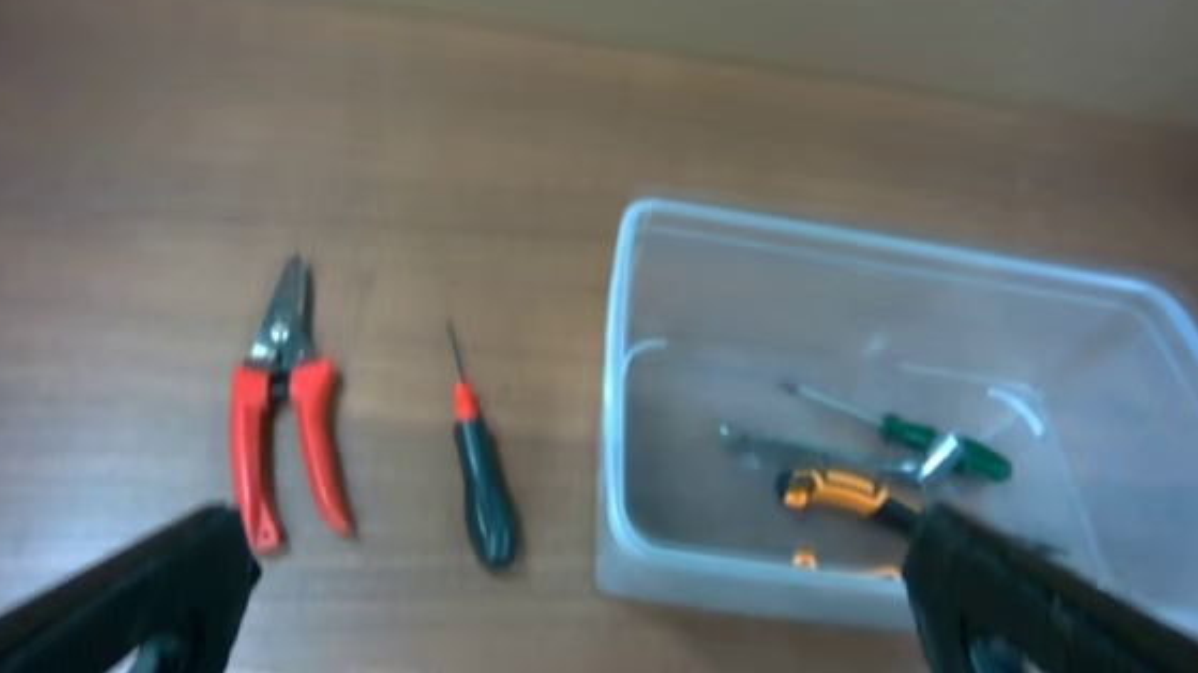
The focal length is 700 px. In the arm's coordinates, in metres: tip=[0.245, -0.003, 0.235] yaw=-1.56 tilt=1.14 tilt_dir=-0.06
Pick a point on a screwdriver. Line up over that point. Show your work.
Screwdriver: pixel (481, 483)
Spot straight below the gripper: below the picture
Error right in the picture ≈ -0.015 m
Error up in the picture ≈ 0.106 m
Picture right, in the arm's axes = (cos(yaw), sin(yaw)) = (cos(-1.56), sin(-1.56)) = (0.011, -1.000)
Picture up, in the arm's axes = (-sin(yaw), cos(yaw)) = (1.000, 0.011)
Move = error right × picture right + error up × picture up = -0.015 × (0.011, -1.000) + 0.106 × (1.000, 0.011) = (0.106, 0.016) m
New position = tip + move = (0.245, -0.003) + (0.106, 0.016) = (0.351, 0.013) m
Distance to move = √(0.106² + 0.016²) = 0.107 m
Lined up already (within 0.02 m)? 0.107 ≥ 0.02, so no
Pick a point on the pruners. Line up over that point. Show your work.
Pruners: pixel (251, 431)
Spot straight below the gripper: below the picture
Error right in the picture ≈ -0.128 m
Error up in the picture ≈ 0.125 m
Picture right, in the arm's axes = (cos(yaw), sin(yaw)) = (cos(-1.56), sin(-1.56)) = (0.011, -1.000)
Picture up, in the arm's axes = (-sin(yaw), cos(yaw)) = (1.000, 0.011)
Move = error right × picture right + error up × picture up = -0.128 × (0.011, -1.000) + 0.125 × (1.000, 0.011) = (0.124, 0.129) m
New position = tip + move = (0.245, -0.003) + (0.124, 0.129) = (0.369, 0.126) m
Distance to move = √(0.124² + 0.129²) = 0.179 m
Lined up already (within 0.02 m)? 0.179 ≥ 0.02, so no
